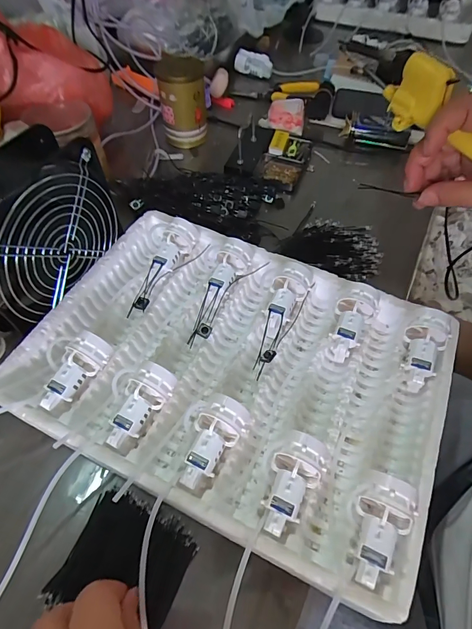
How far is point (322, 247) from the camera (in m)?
0.433
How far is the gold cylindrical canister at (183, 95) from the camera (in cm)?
52.6
